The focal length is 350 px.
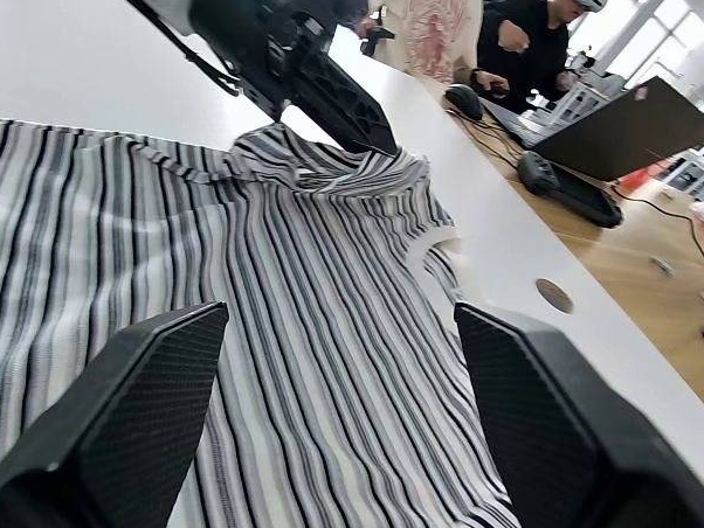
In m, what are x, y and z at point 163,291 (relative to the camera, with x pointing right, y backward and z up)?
(-0.102, -0.189, -0.015)

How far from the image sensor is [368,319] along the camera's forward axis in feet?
0.790

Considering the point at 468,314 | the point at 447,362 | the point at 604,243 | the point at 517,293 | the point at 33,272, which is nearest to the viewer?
the point at 468,314

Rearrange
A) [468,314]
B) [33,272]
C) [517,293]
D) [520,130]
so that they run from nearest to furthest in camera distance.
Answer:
[468,314] → [33,272] → [517,293] → [520,130]

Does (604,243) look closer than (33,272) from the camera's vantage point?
No

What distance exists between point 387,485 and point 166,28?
29.6cm

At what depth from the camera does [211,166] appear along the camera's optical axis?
276mm

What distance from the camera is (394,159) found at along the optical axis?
9.73 inches

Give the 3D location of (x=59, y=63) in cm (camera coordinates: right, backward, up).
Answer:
(-24.5, -30.2, 16.8)

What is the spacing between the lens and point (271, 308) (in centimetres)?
21.2

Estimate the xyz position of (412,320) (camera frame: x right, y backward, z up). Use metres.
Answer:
(0.044, -0.258, -0.042)

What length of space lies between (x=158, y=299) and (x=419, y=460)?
0.532ft

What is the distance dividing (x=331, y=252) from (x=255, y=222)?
0.060 m

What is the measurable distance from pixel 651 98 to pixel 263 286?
83.4cm

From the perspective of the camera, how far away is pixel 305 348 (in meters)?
0.203

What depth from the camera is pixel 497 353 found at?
0.077 meters

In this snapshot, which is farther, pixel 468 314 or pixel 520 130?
pixel 520 130

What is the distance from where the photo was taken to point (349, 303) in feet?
0.798

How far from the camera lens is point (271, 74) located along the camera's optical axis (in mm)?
221

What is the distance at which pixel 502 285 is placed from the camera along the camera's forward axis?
13.85 inches

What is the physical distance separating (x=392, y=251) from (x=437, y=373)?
115 millimetres

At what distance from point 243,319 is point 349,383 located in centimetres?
7.0

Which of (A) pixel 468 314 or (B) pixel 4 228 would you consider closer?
(A) pixel 468 314
